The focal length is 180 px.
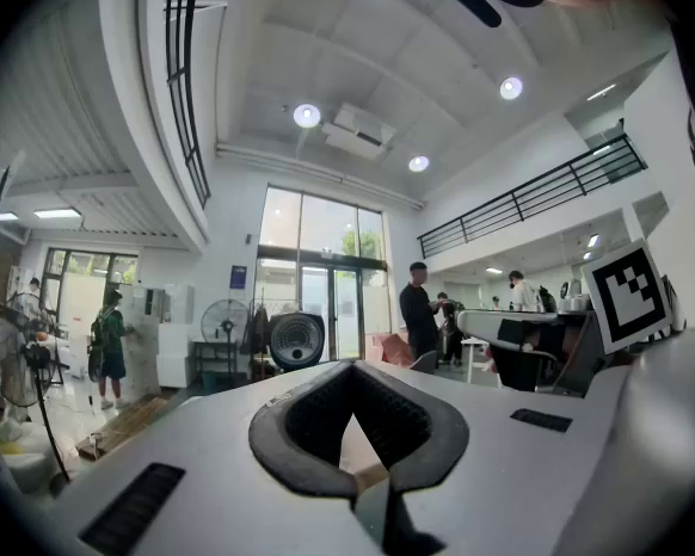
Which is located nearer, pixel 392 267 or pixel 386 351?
pixel 386 351

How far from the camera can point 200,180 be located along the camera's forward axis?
2470mm

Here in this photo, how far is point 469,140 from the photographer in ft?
11.961

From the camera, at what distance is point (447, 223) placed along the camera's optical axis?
14.958ft

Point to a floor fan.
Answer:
(225, 320)

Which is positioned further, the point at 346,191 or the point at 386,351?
the point at 346,191

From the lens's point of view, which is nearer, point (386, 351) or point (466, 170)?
point (386, 351)

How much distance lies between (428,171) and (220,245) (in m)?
6.039

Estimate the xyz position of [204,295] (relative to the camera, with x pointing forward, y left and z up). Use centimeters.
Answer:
(277.6, 255.9, -32.4)

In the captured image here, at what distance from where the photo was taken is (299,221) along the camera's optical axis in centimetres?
418.6

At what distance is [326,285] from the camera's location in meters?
4.209

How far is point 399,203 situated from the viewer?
5.519 metres

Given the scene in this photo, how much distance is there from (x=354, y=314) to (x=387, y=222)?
9.285ft

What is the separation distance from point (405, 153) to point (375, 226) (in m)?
2.351

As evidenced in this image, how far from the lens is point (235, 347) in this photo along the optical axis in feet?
9.305

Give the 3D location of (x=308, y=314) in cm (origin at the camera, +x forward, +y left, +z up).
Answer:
(79.9, 17.4, -16.4)

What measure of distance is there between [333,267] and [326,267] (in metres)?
0.186

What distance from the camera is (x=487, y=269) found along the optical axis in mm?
4560
